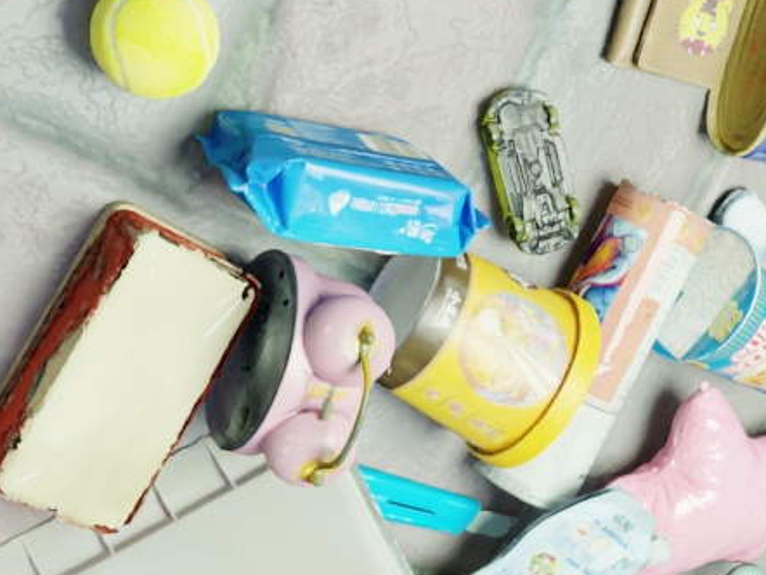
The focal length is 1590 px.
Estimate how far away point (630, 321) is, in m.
1.004
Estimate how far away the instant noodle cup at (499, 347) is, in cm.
96.9
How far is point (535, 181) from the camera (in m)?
0.980
